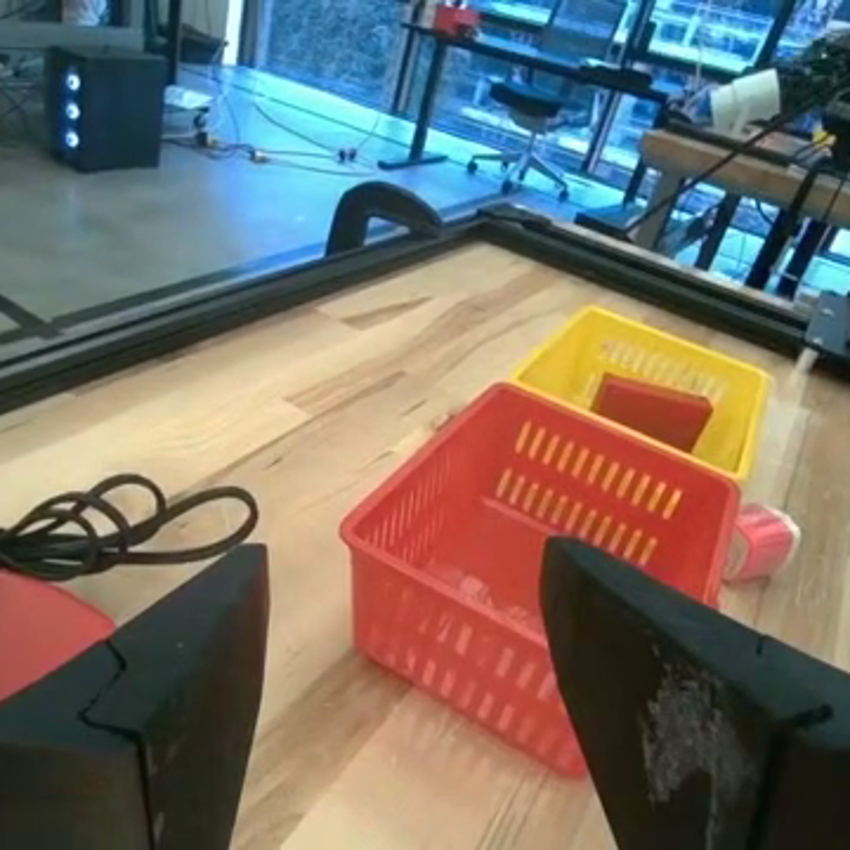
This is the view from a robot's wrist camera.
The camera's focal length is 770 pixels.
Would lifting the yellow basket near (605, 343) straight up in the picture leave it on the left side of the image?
No.

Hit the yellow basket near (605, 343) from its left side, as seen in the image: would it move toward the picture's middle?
No.

